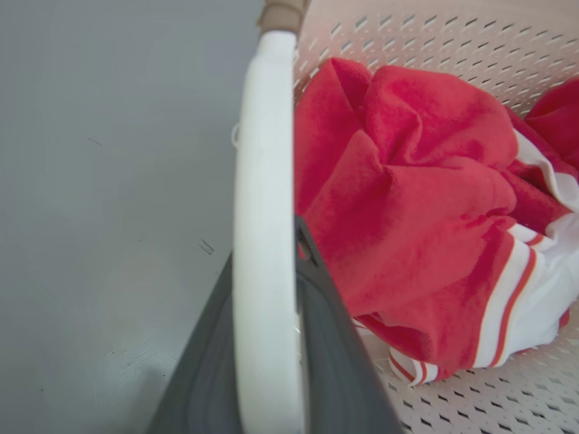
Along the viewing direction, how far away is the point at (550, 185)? The camera is 17.4 cm from the point at (550, 185).
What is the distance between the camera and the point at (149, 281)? It's about 35.2 cm away.
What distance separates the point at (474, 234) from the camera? It's roughly 14.1 cm from the lens.
